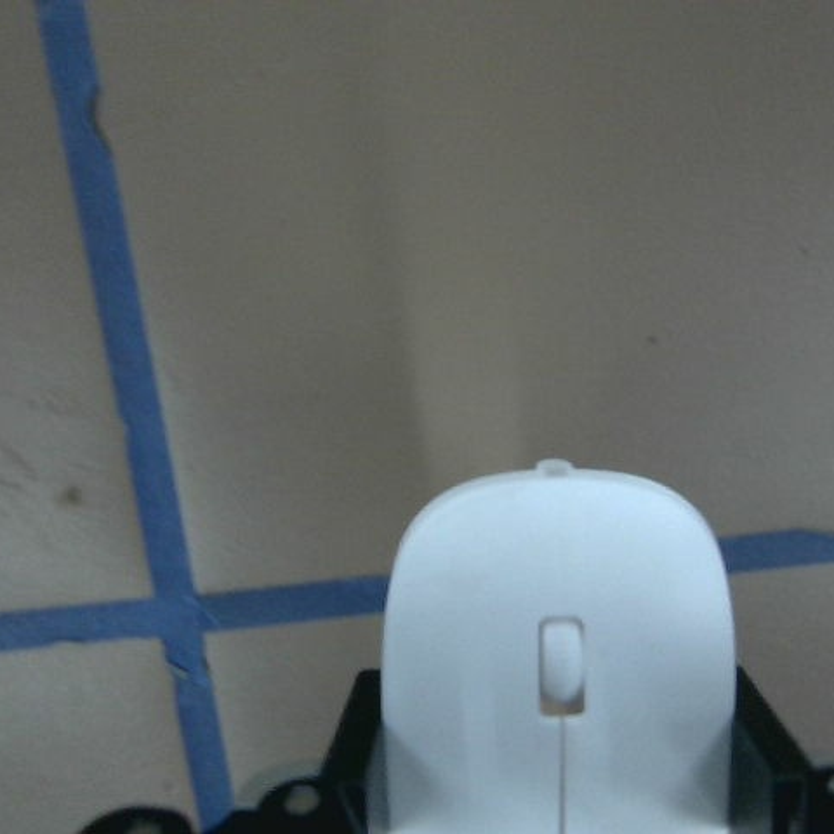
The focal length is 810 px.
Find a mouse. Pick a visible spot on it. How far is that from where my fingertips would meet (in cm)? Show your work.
Where the fingertips would meet: at (547, 708), depth ≈ 16.0 cm
Mouse: at (560, 647), depth ≈ 12.5 cm
Forward = object depth − fingertip depth = 12.5 − 16.0 = -3.5 cm
Right of the fingertips ≈ -0.1 cm
Down from the fingertips ≈ -2.2 cm
Straight-line distance = √(forward² + right² + down²) = √((-3.5)² + (-0.1)² + (-2.2)²) = 4.1 cm
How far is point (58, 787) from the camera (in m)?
0.203
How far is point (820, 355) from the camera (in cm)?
19.4
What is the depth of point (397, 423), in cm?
19.0
